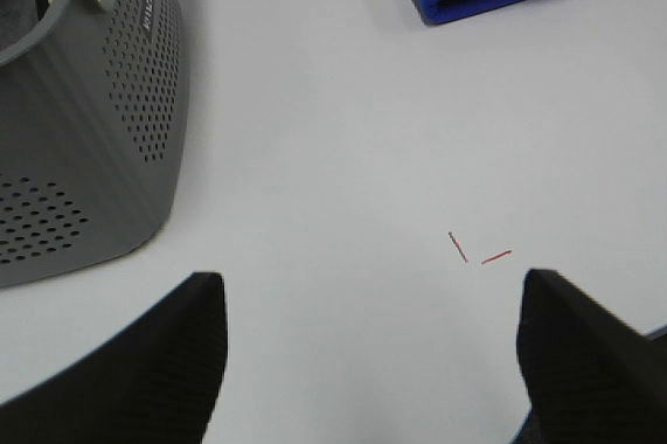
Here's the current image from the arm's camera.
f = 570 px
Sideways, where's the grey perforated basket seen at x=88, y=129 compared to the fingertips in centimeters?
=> left 16.2
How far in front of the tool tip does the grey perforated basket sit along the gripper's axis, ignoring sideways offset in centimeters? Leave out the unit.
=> 22.5
